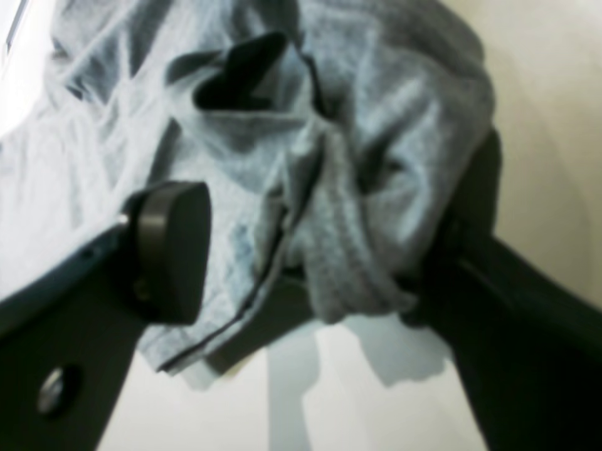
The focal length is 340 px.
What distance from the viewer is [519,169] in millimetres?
93

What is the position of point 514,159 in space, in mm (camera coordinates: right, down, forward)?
(58, -18, 94)

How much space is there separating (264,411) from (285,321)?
44 millimetres

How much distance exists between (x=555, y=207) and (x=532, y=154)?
1.5 centimetres

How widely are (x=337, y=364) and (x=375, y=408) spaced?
19 mm

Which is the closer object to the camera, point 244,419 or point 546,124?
point 546,124

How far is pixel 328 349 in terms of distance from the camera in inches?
5.17

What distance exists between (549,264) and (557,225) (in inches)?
0.39

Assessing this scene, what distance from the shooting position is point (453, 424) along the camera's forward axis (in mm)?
102

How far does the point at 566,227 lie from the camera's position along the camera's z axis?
87mm

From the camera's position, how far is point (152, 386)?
207 mm

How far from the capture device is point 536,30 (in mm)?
93

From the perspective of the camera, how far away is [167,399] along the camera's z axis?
0.645 ft

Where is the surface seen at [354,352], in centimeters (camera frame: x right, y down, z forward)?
(1.9, 4.6, 12.5)

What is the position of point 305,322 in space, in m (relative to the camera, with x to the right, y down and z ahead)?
(0.002, 0.040, 0.140)

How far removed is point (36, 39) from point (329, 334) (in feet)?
1.68

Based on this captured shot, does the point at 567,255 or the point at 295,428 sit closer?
the point at 567,255

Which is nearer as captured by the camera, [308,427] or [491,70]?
[491,70]

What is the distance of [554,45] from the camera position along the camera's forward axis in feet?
0.30

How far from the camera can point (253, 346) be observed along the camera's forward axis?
15.0 centimetres
